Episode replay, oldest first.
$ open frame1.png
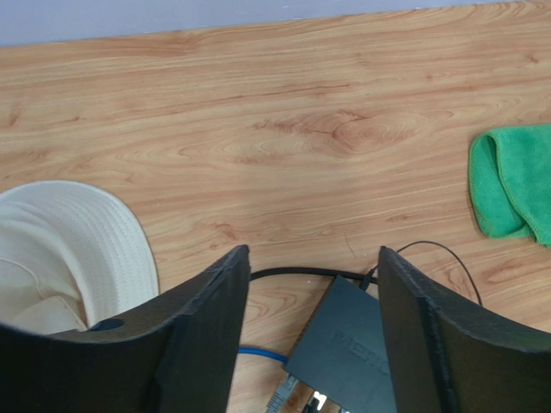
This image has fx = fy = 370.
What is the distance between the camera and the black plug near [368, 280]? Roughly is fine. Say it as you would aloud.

Thirty-seven centimetres.

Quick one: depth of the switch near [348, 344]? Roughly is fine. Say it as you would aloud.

Thirty-four centimetres.

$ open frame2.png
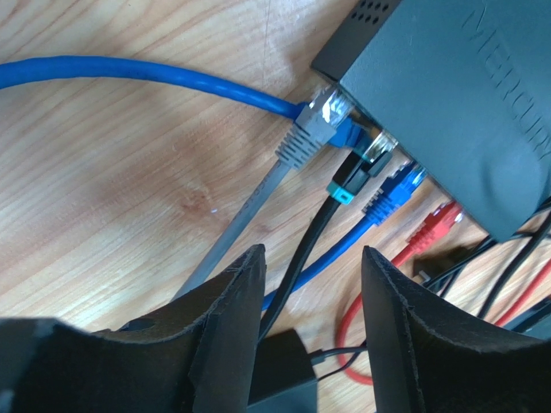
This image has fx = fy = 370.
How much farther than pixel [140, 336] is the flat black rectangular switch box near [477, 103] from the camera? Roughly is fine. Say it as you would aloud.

Eight centimetres.

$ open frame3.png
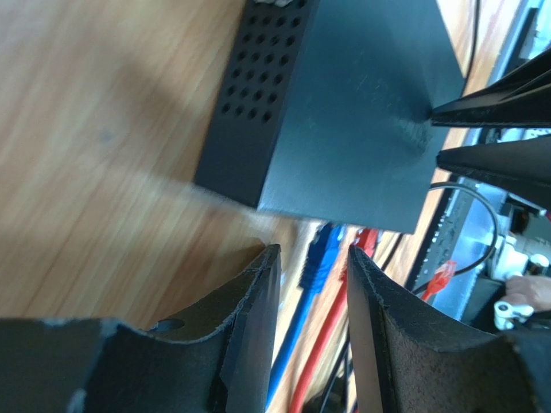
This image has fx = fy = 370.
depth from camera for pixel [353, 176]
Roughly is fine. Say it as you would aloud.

Thirteen centimetres.

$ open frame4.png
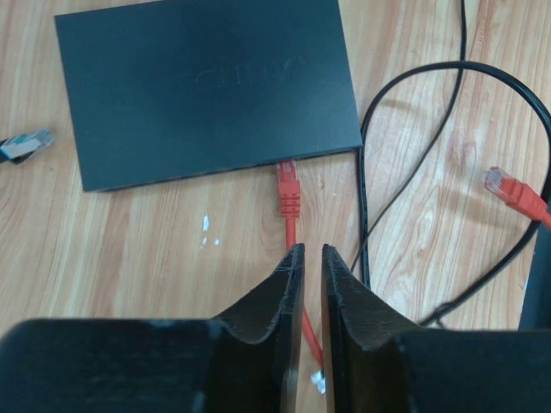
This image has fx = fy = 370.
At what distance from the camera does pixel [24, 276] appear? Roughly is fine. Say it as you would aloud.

Twenty-five centimetres.

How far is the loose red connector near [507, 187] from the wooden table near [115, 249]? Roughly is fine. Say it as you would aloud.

Twenty-three centimetres.

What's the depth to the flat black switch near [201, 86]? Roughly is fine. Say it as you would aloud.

Twenty-one centimetres.

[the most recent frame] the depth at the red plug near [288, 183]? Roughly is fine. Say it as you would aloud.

Twenty-two centimetres.

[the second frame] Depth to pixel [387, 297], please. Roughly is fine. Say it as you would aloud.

Nine centimetres.

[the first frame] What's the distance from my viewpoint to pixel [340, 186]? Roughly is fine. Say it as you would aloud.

Forty centimetres.

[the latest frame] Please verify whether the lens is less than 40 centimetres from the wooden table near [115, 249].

Yes.

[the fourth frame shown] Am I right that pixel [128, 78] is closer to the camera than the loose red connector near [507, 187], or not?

No.

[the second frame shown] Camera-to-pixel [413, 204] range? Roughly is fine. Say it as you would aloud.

Twenty-one centimetres.

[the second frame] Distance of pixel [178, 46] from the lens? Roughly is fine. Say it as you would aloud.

Thirteen centimetres.

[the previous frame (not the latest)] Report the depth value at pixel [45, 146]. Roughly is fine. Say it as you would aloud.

Eight centimetres.

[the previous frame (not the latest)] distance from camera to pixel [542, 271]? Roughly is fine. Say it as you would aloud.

Ninety-three centimetres.

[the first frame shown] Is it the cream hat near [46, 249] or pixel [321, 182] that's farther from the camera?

Pixel [321, 182].

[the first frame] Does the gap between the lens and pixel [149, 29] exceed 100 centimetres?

No.

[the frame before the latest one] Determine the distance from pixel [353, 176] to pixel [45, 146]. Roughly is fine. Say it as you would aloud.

Nine centimetres.

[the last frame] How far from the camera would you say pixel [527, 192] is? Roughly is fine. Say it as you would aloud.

Nineteen centimetres.

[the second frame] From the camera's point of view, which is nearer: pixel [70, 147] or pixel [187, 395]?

Pixel [187, 395].

